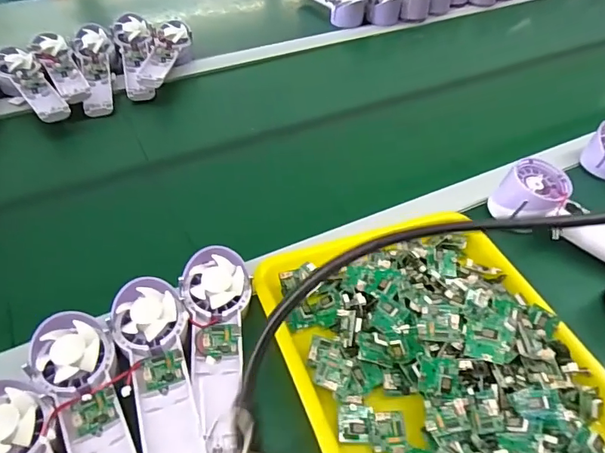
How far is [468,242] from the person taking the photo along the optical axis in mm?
498

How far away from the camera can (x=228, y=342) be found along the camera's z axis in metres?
0.390

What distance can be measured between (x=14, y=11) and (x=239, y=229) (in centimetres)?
65.9

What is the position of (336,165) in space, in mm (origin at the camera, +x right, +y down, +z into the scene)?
(83, -150, 1117)

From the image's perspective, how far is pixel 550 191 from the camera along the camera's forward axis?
517mm

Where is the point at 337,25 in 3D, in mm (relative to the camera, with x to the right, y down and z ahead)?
(68, -397, 899)

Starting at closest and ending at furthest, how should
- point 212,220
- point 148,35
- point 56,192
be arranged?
point 56,192, point 148,35, point 212,220

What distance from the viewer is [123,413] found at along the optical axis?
338 millimetres

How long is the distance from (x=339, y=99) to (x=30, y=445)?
2.977 feet

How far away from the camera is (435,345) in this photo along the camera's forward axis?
385mm

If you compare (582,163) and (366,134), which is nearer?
(582,163)

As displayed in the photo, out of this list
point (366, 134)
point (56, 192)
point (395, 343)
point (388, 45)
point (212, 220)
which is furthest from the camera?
point (366, 134)

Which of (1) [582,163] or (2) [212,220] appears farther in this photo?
(2) [212,220]

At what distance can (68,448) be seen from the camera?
320mm

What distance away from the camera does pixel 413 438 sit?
38.3 cm

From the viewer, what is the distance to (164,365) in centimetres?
36.7

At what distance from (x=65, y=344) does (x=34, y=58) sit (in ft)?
1.727

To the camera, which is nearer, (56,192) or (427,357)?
(427,357)

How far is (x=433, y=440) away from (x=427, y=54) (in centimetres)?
90.1

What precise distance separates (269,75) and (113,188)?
41.8cm

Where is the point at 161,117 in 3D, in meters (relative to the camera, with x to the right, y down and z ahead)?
(-0.232, -0.179, 0.734)

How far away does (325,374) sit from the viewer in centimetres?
38.4

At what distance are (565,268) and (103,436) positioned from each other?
0.469m
